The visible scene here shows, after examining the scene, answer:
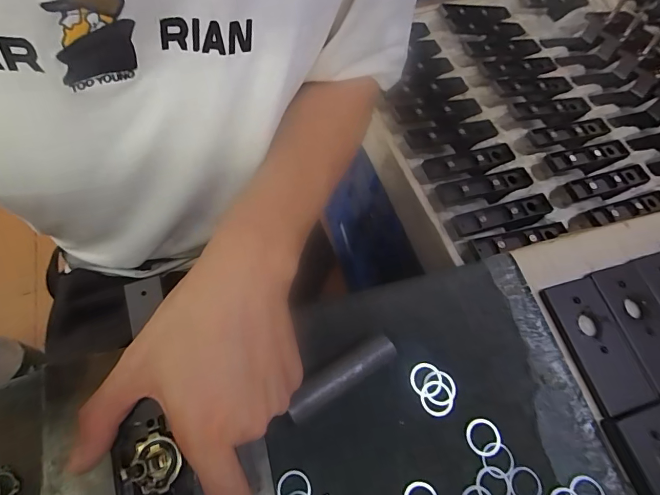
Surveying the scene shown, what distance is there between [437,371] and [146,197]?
0.883ft

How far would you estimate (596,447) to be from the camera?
1.101 feet

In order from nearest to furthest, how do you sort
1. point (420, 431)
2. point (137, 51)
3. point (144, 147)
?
point (137, 51) < point (144, 147) < point (420, 431)

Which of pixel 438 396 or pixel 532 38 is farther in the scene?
pixel 532 38

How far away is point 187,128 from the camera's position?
0.882ft

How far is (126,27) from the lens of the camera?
19.7 cm

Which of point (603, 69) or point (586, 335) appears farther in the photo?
point (603, 69)

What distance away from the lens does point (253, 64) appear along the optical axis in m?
0.247

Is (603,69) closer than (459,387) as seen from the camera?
No

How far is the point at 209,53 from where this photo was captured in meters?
0.229

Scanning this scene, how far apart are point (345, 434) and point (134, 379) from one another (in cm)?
16.3

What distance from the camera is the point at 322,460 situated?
1.002 feet

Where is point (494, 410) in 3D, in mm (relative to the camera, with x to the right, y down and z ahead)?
(127, 127, 334)

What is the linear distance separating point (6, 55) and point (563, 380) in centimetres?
43.5

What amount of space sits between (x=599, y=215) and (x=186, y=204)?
1.766ft

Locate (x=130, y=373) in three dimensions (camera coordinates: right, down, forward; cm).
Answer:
(-11.2, 7.0, 22.4)

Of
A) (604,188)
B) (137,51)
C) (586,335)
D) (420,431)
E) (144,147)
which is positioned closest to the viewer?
(137,51)

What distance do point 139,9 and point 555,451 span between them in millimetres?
408

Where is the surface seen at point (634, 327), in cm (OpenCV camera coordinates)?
(25.7, 6.7, 36.6)

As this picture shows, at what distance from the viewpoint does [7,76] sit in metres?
0.191

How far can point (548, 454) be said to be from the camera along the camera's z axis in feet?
1.083

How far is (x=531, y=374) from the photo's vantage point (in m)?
0.349

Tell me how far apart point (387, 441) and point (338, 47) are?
301 millimetres
